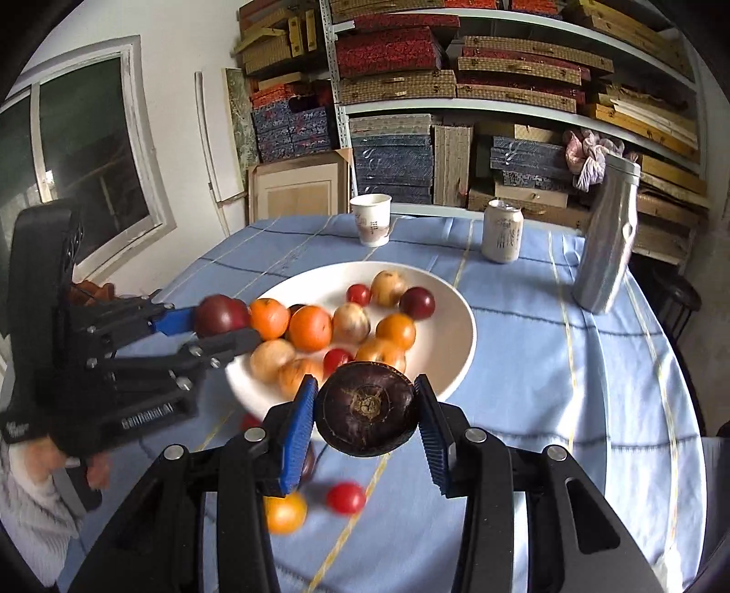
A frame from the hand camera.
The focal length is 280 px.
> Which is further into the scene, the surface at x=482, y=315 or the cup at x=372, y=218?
The cup at x=372, y=218.
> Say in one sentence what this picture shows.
It shows black grippers holding round produce beside a white bowl of fruit and vegetables on a blue-covered table, with shelves of boxes behind.
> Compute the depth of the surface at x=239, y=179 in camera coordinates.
141.1 centimetres.
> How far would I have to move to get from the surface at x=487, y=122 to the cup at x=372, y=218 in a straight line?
105.5 centimetres.
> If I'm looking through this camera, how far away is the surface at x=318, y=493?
18.0 centimetres.
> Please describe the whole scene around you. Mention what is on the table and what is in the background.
A table with a blue checked cloth holds a white bowl of round fruit and vegetables, with a paper cup, a drinks can and a metal flask behind it. Black grippers are holding round items near the bowl, and some more round items lie on the cloth. Behind the table are shelves stacked with boxes, and there is a window on the left.
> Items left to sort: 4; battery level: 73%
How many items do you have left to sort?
I have 4 items left to sort.
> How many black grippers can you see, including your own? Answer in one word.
Two
